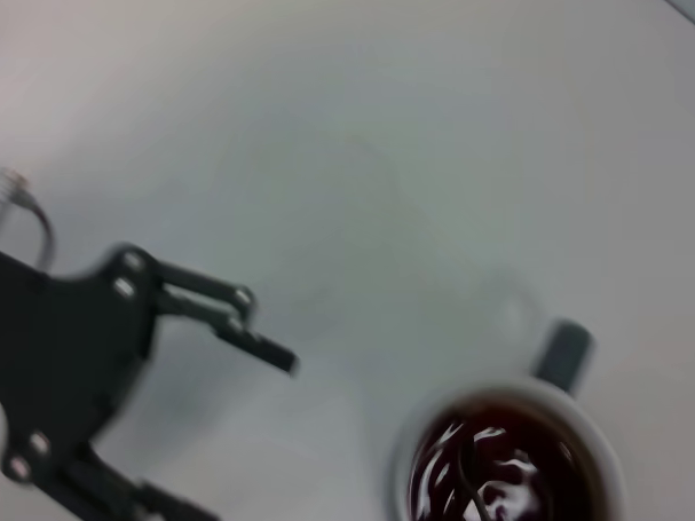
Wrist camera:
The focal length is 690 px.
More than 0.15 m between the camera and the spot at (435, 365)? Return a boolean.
True
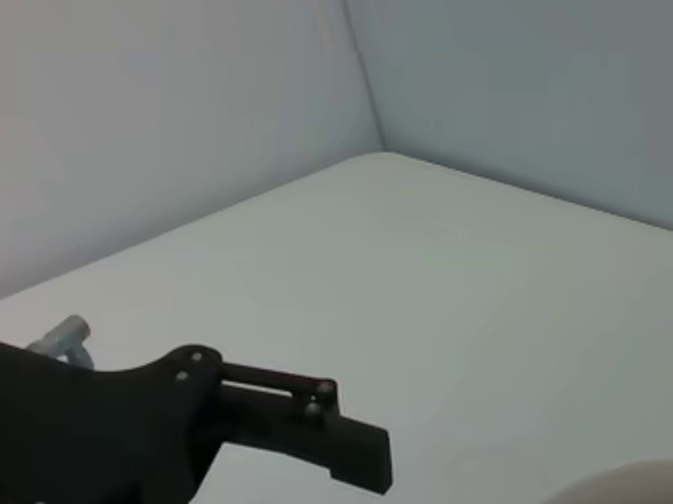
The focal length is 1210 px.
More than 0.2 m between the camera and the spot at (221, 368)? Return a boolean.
True
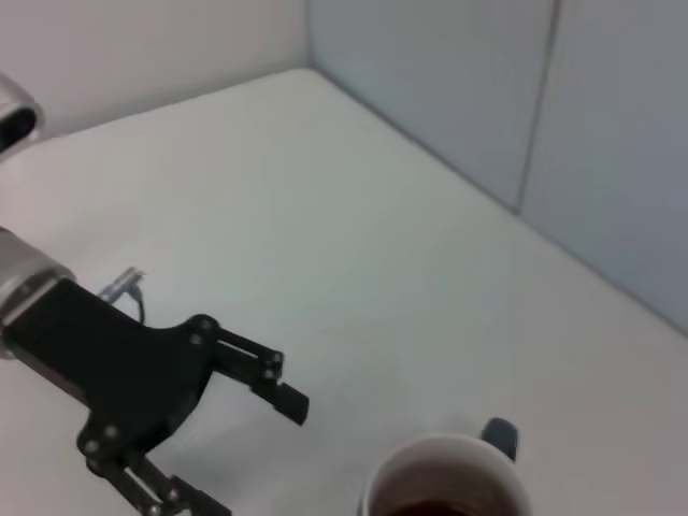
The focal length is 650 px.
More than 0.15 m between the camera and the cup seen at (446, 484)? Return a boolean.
True
